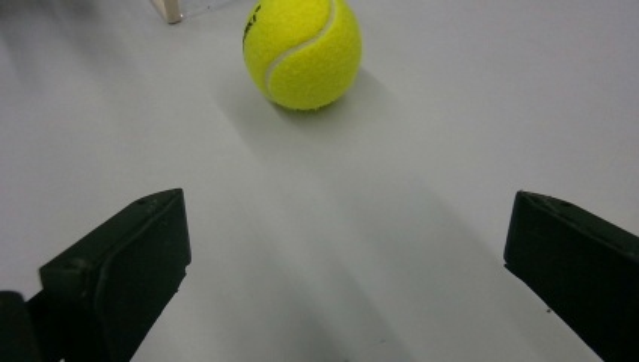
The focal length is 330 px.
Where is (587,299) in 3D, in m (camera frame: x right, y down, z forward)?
(0.056, 0.025, 0.069)

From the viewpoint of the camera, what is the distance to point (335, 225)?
6.54 inches

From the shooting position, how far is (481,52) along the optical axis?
0.788 feet

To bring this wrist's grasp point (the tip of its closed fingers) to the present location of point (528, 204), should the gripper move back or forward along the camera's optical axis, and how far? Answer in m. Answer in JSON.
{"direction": "back", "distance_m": 0.031}

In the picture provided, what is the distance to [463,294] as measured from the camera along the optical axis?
148mm

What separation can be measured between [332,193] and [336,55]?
0.071 m

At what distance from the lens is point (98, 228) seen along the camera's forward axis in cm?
6.6

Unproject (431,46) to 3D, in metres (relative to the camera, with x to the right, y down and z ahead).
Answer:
(0.084, -0.100, 0.243)

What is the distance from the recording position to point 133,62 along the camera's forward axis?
9.17 inches

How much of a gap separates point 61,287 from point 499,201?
18.4 centimetres

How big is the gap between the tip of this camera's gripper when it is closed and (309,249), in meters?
0.056

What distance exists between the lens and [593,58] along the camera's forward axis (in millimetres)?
237

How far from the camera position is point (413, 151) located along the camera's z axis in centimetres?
19.1

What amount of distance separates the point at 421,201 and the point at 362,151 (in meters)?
0.044

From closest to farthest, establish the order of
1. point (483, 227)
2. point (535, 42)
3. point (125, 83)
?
point (483, 227) → point (125, 83) → point (535, 42)

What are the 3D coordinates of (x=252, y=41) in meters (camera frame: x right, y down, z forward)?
(-0.034, -0.071, 0.167)

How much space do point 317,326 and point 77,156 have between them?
16.6 centimetres

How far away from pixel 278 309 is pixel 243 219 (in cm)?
4.9

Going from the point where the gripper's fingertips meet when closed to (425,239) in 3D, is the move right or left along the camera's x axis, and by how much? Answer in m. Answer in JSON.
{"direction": "right", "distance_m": 0.044}

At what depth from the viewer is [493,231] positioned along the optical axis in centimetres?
16.5

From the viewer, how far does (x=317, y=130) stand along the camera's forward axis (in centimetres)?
19.9

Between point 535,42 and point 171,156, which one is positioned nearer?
point 171,156

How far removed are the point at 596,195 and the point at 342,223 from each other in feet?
0.457

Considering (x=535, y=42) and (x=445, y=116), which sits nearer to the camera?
(x=445, y=116)

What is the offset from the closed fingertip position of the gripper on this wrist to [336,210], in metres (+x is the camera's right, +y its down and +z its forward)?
(0.000, 0.009, 0.058)

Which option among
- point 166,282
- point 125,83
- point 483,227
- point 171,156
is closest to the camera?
point 166,282

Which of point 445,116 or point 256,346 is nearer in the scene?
point 256,346
